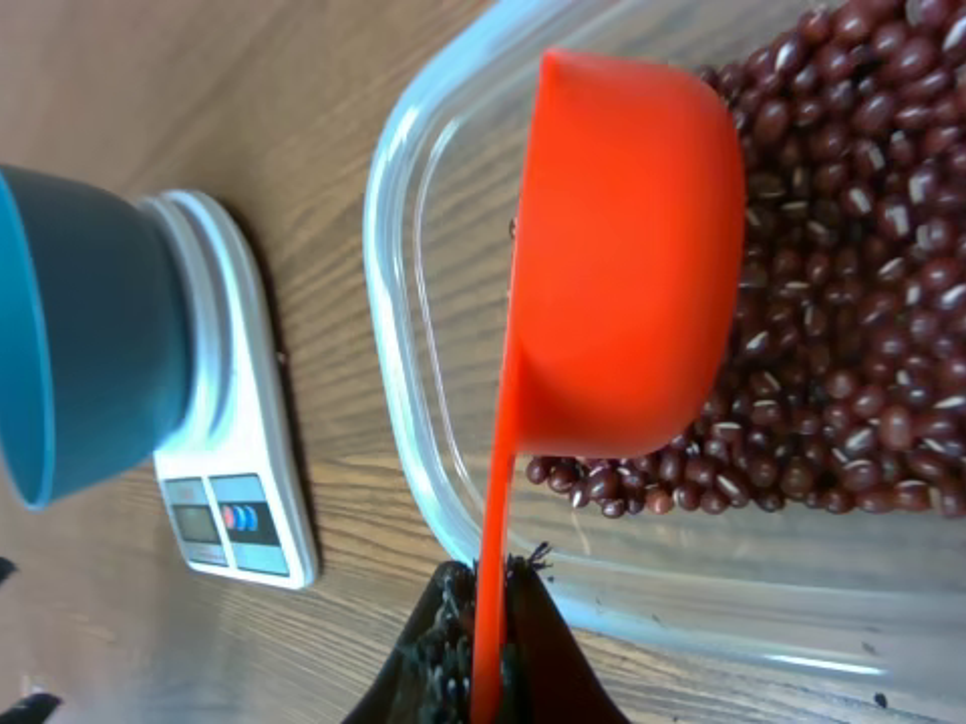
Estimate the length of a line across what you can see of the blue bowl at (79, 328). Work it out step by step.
Actual span ≈ 13.6 cm
Opposite edges: (61, 180), (99, 479)
Span in the image = √((99 − 61)² + (479 − 180)²) = 301 px
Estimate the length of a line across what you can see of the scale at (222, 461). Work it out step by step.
Actual span ≈ 21.2 cm
Opposite edges: (173, 192), (249, 579)
Span in the image = √((249 − 173)² + (579 − 192)²) = 394 px
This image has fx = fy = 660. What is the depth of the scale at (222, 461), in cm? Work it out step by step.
Distance from the camera = focal length × actual span / span in the image = 660 × 21.2 / 394 = 35.5 cm
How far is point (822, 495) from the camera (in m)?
0.12
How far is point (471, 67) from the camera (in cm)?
12.7
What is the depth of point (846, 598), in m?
0.16
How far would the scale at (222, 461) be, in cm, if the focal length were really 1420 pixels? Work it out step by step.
Distance from the camera = focal length × actual span / span in the image = 1420 × 21.2 / 394 = 76.4 cm
